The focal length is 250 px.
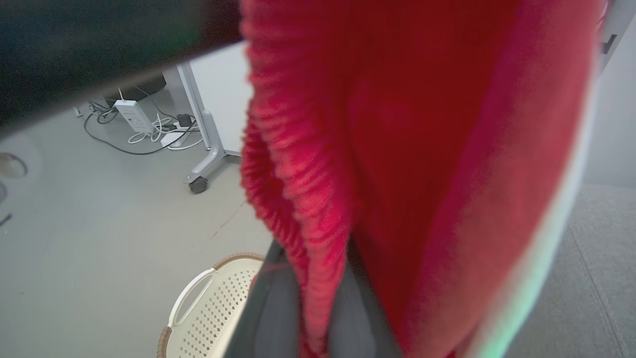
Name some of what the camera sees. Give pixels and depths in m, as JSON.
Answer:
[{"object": "cream-white perforated plastic basket", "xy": [209, 308], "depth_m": 0.473}]

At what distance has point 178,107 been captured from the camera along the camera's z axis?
1552 millimetres

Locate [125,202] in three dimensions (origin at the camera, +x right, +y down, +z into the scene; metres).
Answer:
(-0.690, 0.090, 0.866)

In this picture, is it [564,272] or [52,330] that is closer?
[564,272]

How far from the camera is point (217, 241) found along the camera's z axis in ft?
2.331

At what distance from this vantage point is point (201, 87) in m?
0.818

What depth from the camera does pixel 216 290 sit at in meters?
0.481

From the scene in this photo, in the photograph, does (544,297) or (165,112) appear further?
(165,112)

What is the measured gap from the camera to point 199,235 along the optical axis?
732mm

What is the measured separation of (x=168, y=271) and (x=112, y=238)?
0.870 ft

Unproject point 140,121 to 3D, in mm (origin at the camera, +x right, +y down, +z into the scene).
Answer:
(-846, -273, 1160)

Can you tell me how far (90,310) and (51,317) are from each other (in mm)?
96

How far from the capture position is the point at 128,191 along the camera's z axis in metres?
0.914

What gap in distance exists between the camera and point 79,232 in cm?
76.2

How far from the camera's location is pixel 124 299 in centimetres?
58.5

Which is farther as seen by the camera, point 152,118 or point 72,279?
point 152,118

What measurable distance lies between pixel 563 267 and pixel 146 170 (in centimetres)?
125.5

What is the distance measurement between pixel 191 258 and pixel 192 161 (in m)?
0.514
